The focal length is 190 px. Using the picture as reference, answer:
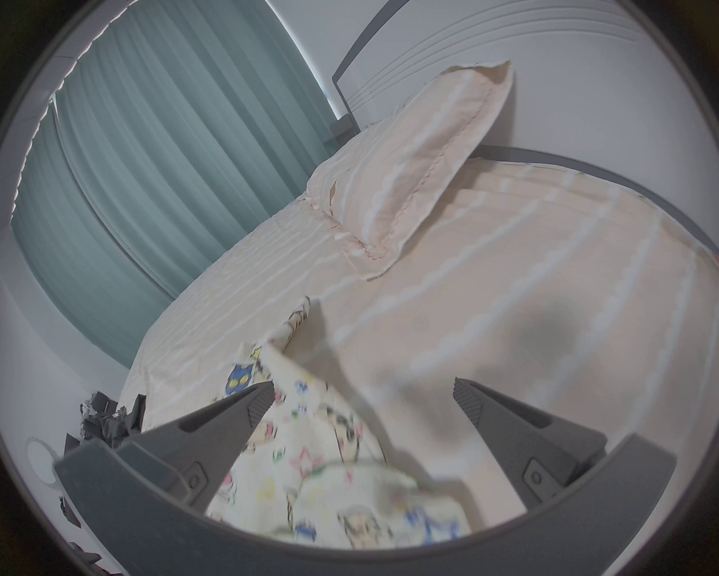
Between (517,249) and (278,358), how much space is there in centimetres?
26.2

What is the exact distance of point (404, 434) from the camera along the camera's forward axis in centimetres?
12.0

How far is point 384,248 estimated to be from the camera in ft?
0.859

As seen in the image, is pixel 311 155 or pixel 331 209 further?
pixel 311 155

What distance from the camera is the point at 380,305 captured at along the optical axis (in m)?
0.213

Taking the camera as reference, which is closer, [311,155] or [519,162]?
[519,162]

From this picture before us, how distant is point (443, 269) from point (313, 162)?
1356 millimetres

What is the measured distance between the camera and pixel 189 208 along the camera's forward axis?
0.960 meters

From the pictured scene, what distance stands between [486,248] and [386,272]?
12.4 cm

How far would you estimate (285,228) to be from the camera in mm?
593

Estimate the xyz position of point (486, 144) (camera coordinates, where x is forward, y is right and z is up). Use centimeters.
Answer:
(32.4, 28.6, 32.1)

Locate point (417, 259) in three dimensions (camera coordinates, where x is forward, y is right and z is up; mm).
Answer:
(235, 73, 35)

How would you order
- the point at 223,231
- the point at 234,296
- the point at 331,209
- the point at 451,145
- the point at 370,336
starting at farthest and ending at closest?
the point at 223,231 → the point at 234,296 → the point at 331,209 → the point at 451,145 → the point at 370,336

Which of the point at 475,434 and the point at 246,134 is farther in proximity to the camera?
the point at 246,134

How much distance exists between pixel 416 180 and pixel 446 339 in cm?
21.9

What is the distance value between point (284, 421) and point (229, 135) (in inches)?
56.90

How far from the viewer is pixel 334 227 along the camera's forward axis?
0.396 meters

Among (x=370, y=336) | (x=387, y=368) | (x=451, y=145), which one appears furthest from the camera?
(x=451, y=145)

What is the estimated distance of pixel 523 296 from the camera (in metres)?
0.143

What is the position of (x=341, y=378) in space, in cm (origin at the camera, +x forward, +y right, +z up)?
(17.1, -1.6, -8.4)

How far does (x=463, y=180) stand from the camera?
300mm

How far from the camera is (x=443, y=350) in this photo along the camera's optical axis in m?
0.151

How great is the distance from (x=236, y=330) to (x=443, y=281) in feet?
1.149
